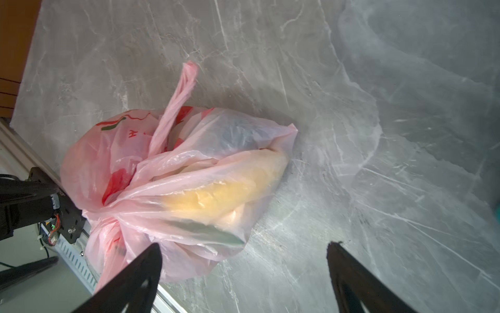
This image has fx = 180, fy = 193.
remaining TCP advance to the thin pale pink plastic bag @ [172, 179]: 7.8 centimetres
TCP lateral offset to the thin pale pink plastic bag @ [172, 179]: Left: 6.7 centimetres
